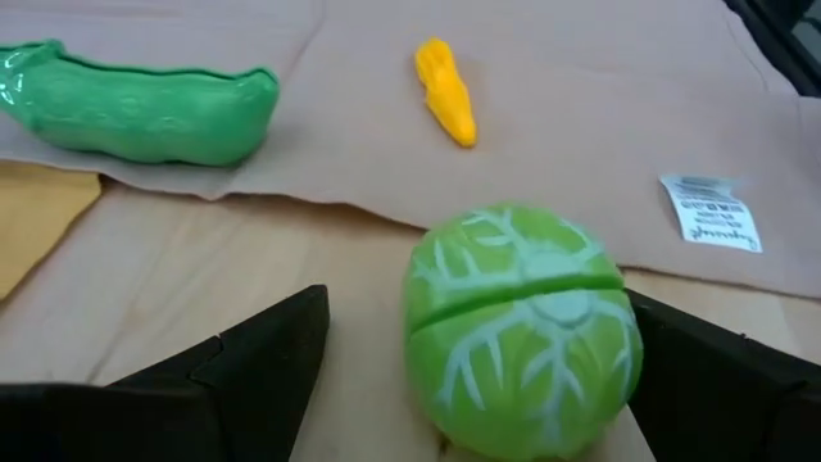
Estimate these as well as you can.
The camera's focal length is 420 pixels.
Measured at the fingertips, my distance to the light green toy cabbage at (522, 340) is 0.041 m.
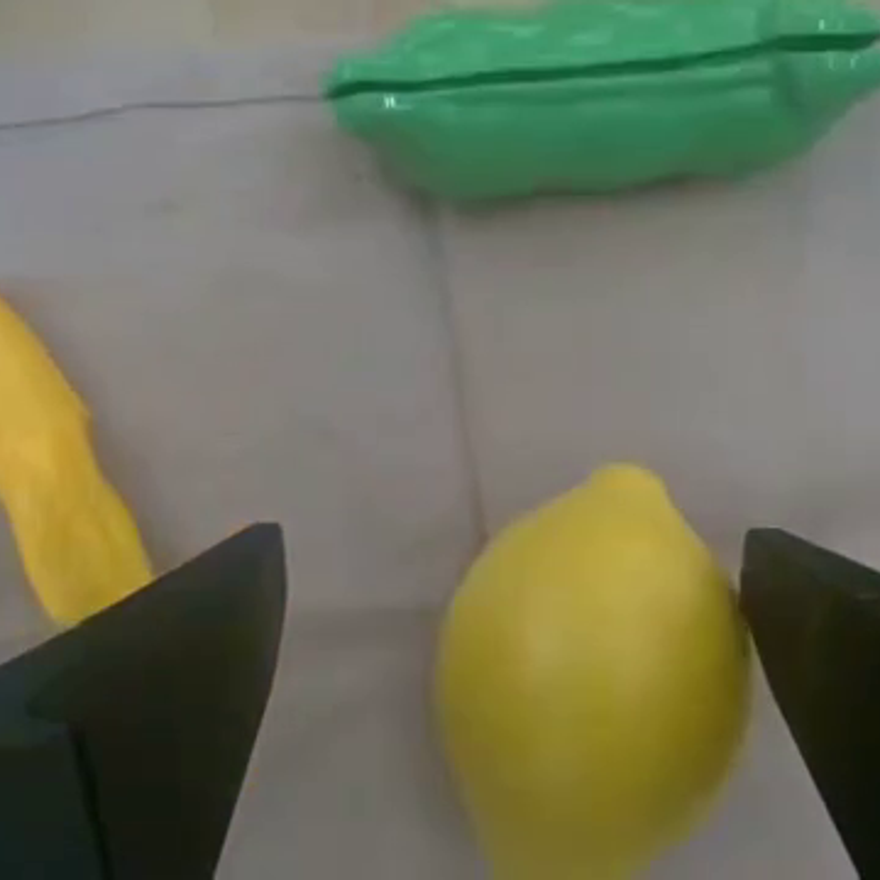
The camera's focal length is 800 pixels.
Measured at the fingertips, my distance to the yellow toy lemon at (592, 639) is 0.014 m.
